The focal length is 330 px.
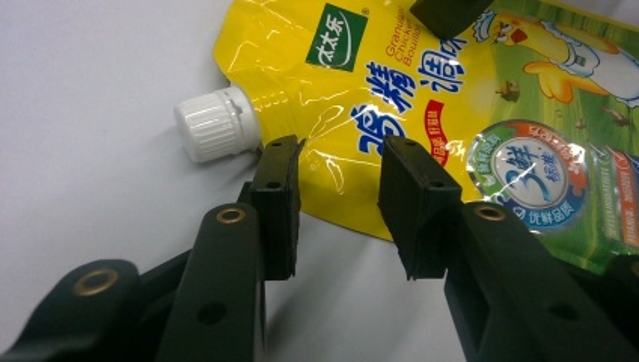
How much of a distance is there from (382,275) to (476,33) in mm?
112

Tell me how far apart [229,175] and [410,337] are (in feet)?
0.252

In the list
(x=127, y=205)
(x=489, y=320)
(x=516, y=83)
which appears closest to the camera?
(x=489, y=320)

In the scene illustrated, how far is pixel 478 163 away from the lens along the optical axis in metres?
0.104

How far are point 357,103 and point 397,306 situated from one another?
6.7cm

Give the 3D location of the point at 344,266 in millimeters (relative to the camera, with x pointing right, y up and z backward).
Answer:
(8, -27, -104)

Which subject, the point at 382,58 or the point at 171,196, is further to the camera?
the point at 382,58

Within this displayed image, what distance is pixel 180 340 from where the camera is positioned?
0.044 metres

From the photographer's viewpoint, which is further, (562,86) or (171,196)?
(562,86)

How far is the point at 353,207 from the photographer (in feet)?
0.331

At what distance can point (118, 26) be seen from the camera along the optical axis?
132 millimetres

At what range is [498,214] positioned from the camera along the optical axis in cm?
6.8

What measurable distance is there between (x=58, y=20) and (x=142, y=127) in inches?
2.45

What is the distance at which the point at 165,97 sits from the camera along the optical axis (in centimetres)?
12.0

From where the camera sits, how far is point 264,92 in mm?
103

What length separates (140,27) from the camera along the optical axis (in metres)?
0.134

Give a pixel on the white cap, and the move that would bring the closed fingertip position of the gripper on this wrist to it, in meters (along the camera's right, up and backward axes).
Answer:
(217, 122), offset (-0.037, 0.014, 0.004)

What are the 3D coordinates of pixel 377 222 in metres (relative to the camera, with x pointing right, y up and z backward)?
(0.018, -0.013, -0.103)
